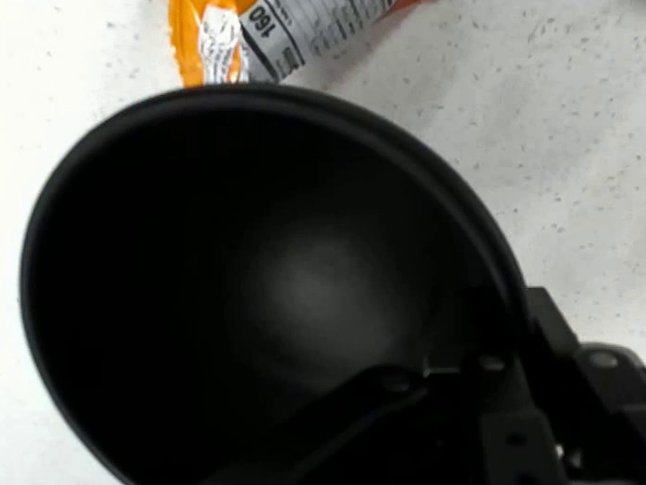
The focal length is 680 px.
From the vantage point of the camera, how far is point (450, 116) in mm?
304

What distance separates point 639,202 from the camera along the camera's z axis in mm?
320

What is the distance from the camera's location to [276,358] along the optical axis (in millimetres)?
214

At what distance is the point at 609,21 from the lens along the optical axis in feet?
0.876

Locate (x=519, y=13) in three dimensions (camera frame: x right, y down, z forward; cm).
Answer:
(7.9, -9.2, 27.0)

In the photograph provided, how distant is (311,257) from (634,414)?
12.1 centimetres

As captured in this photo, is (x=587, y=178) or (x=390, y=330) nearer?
(x=390, y=330)

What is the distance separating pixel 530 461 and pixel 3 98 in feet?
1.031

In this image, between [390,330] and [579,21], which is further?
[579,21]

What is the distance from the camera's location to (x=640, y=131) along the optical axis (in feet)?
0.970

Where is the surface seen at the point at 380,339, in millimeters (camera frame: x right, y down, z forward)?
(18, 30, 209)

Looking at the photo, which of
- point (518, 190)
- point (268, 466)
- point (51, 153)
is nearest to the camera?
point (268, 466)

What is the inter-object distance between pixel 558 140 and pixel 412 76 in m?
0.074

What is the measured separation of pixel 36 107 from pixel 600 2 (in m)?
0.254

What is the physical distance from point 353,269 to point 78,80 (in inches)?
7.23

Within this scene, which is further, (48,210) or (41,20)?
(41,20)

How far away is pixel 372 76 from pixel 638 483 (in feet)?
0.762

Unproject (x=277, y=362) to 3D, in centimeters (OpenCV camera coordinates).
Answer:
(-1.4, 3.8, 21.5)

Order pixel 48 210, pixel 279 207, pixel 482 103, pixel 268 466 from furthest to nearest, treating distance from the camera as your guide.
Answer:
1. pixel 482 103
2. pixel 279 207
3. pixel 48 210
4. pixel 268 466

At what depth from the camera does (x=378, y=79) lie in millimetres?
298

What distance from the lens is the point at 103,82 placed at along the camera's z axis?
1.044 ft

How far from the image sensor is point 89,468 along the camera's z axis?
54.7cm

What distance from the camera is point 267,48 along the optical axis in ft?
0.754
